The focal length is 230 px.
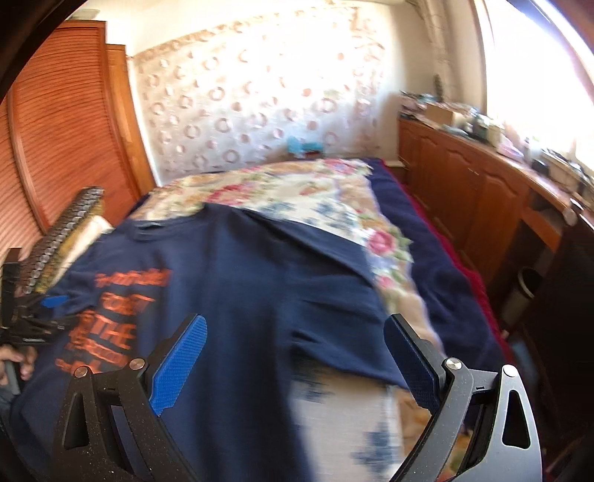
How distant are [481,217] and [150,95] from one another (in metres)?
2.765

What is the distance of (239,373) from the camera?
0.157 m

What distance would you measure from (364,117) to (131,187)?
185.0 centimetres

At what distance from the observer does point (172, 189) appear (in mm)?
1261

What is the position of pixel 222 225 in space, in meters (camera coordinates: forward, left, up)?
(0.322, 0.105, 0.039)

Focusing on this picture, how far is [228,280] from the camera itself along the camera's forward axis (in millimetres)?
238

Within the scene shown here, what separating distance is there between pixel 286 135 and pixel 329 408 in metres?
2.052

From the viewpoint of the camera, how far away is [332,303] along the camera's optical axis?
0.199m

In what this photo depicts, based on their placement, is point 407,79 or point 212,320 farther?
point 407,79

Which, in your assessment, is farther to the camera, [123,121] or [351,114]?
[351,114]

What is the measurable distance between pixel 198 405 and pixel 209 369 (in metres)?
0.033

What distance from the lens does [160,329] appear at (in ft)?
0.633

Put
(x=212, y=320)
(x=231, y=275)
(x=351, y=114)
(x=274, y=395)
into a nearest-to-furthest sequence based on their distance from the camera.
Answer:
1. (x=274, y=395)
2. (x=212, y=320)
3. (x=231, y=275)
4. (x=351, y=114)

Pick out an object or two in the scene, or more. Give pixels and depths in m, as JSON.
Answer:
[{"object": "bed", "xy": [426, 237], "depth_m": 0.630}]

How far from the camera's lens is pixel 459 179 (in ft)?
3.585

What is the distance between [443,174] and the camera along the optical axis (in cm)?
125.6

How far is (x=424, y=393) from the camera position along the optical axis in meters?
0.064

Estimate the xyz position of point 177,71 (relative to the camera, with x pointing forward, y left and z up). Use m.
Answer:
(1.368, 1.051, 1.625)
